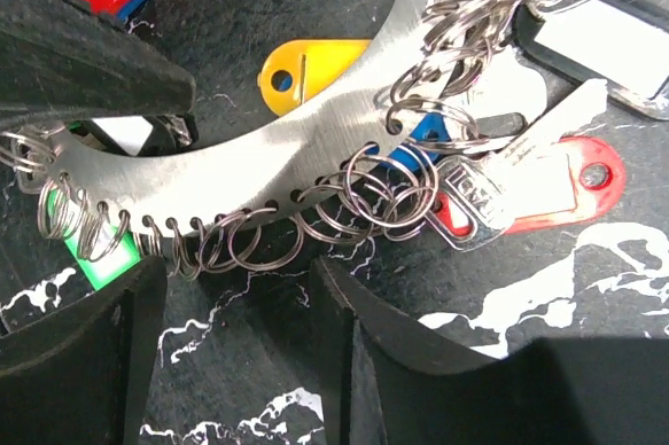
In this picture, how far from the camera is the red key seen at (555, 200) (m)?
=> 0.127 m.
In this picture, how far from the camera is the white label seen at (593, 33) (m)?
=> 0.117 m.
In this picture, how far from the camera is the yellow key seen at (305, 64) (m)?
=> 0.135 m.
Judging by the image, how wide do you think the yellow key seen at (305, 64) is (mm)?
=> 16 mm.
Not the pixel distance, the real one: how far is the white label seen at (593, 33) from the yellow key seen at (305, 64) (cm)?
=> 7.0 cm.
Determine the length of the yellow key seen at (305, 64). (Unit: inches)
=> 1.0 in.
